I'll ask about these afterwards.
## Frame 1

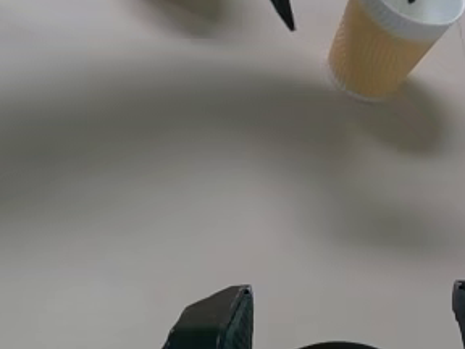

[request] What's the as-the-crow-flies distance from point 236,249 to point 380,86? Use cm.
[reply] 16.4
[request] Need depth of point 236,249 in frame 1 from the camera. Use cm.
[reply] 34.7
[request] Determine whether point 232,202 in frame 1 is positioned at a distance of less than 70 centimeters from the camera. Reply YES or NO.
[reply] YES
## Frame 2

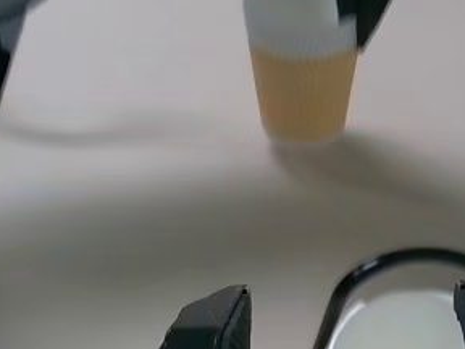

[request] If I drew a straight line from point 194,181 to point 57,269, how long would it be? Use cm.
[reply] 9.7
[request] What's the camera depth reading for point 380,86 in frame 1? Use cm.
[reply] 43.2
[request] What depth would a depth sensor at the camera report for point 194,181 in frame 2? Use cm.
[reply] 40.0
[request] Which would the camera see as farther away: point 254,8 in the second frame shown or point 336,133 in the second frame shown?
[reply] point 336,133 in the second frame shown
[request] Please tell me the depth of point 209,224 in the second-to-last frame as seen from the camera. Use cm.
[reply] 35.2
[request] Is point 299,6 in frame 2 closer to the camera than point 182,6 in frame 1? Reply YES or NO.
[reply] YES
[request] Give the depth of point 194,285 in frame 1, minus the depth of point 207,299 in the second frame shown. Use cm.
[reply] 23.9
